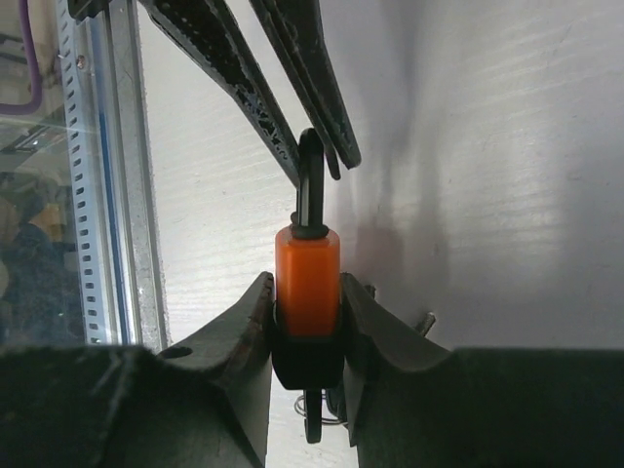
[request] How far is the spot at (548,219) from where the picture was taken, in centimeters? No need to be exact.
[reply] ~11 centimeters.
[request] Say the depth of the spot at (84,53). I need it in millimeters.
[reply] ~282 millimeters.
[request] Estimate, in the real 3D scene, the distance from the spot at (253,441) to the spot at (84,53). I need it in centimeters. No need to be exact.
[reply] ~31 centimeters.
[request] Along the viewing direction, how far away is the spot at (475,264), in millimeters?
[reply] ~122 millimeters.
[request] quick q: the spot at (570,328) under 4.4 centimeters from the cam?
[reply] No.
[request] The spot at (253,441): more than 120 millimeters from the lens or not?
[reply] No.
